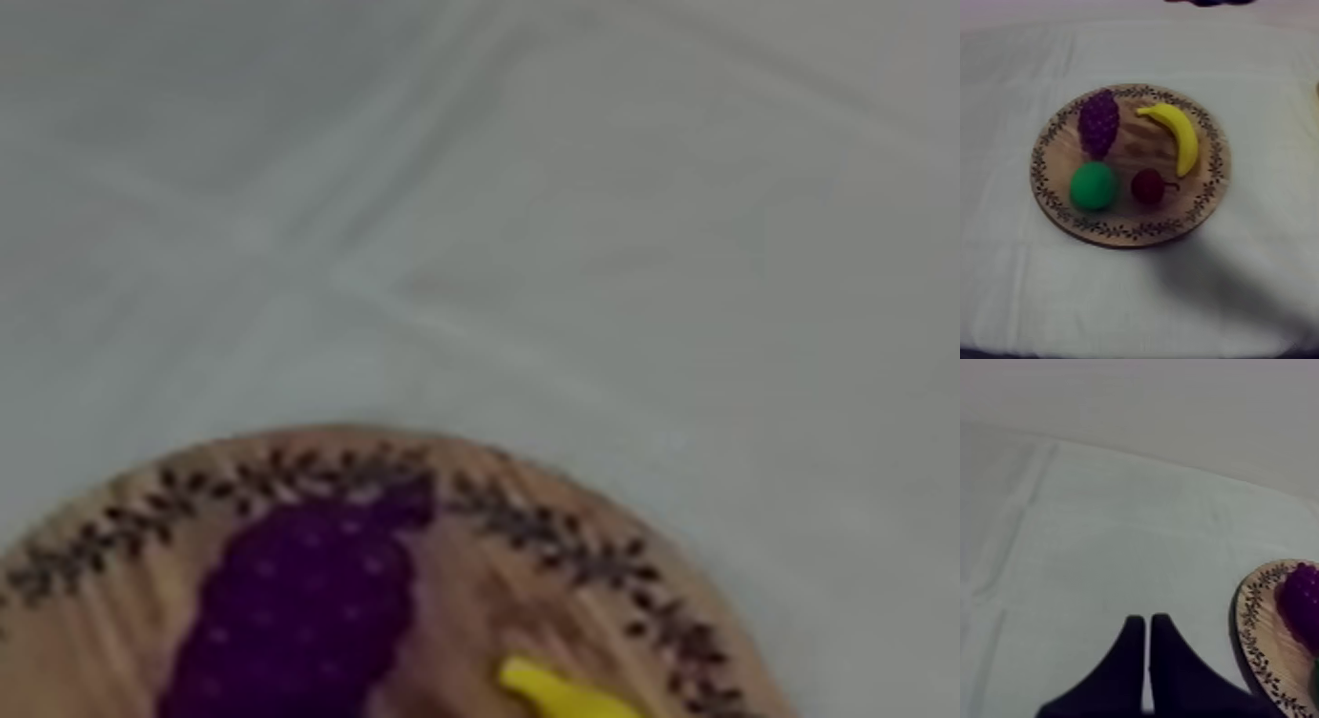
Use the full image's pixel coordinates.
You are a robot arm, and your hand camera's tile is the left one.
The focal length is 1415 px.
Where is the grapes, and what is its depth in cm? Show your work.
Pixel: (298, 614)
Opposite edges: (200, 588), (394, 658)
Span in the image = √((394 - 200)² + (658 - 588)²) = 206 px
Real span ≈ 6.6 cm
Depth = focal length × real span / span in the image = 1415 × 6.6 / 206 = 45.3 cm
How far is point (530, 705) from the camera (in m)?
0.434
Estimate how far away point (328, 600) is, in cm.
43.2
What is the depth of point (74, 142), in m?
0.582
